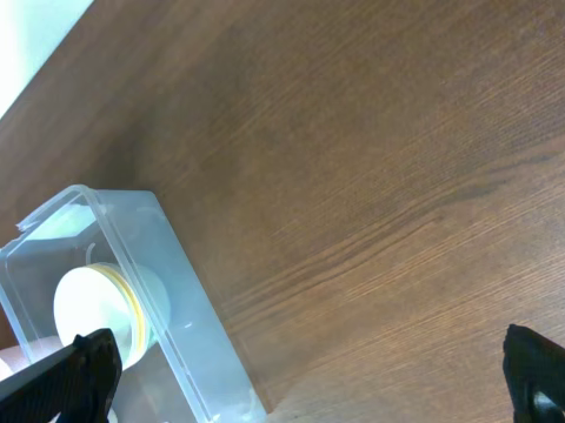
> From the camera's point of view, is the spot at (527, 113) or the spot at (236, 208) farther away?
The spot at (236, 208)
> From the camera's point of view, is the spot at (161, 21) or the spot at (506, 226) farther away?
The spot at (161, 21)
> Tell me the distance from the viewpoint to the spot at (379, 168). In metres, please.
0.343 metres
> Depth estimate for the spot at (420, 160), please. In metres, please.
0.327 metres
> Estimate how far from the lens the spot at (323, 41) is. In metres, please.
0.353 metres
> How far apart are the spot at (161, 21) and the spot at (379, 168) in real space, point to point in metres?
0.292 metres
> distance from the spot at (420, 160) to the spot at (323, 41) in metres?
0.143 metres
